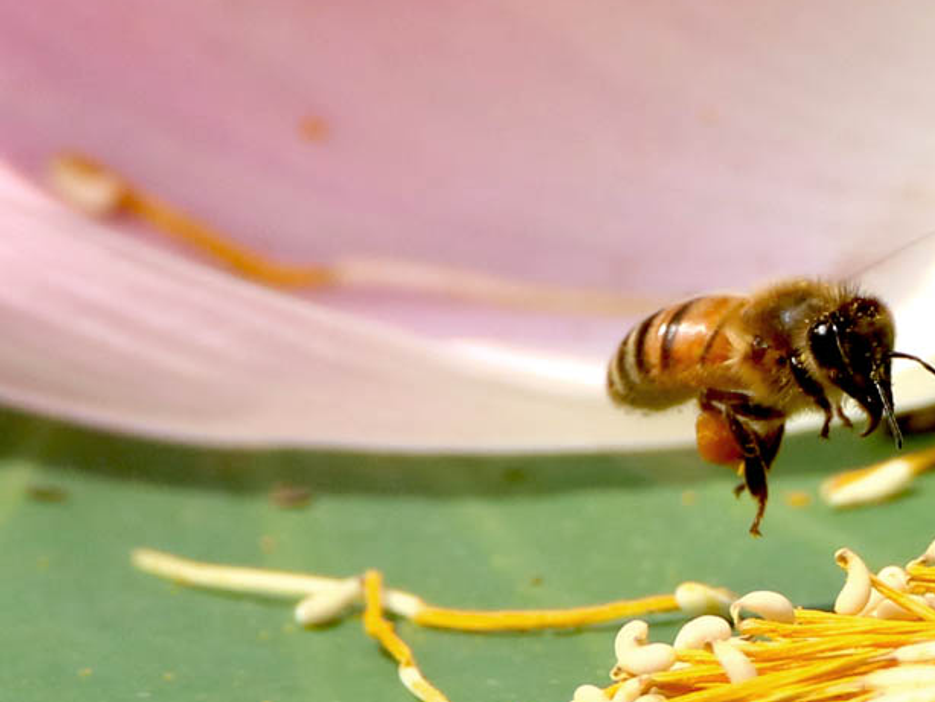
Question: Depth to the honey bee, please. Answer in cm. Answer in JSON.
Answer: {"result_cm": 12.0}

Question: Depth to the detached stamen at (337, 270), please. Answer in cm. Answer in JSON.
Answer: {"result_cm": 14.4}

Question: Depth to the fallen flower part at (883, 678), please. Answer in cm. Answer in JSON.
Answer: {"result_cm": 10.6}

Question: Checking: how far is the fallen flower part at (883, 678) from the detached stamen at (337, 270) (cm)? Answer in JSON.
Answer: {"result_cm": 4.9}

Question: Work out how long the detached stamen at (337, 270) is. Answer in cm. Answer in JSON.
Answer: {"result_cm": 3.0}

